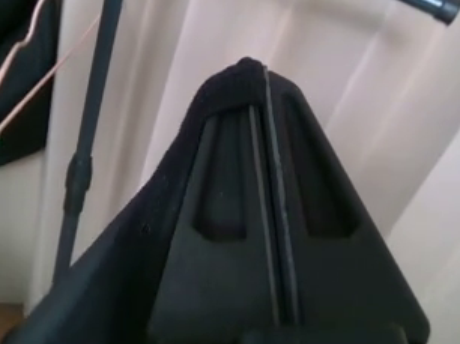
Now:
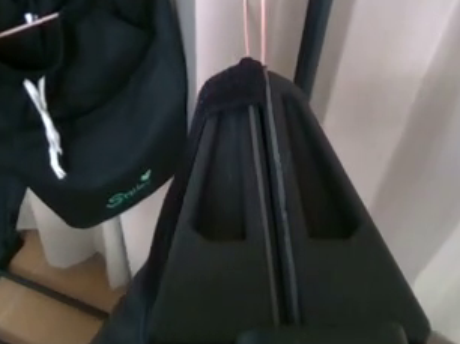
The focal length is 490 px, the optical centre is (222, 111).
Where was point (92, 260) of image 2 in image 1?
out of view
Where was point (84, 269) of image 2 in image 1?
out of view
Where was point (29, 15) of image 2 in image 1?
out of view
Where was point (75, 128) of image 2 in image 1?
out of view
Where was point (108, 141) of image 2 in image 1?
out of view
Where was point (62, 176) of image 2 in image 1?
out of view
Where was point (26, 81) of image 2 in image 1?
out of view
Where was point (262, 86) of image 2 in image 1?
on the gripper
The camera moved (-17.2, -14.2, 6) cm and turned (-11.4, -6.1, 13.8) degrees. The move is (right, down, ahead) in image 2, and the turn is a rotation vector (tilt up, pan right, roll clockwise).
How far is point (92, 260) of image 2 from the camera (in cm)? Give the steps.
In image 1: out of view, so can't triangulate
Estimated depth ~ 138.3 cm
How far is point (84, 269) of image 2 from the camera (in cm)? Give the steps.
In image 1: out of view, so can't triangulate
Estimated depth ~ 136.5 cm
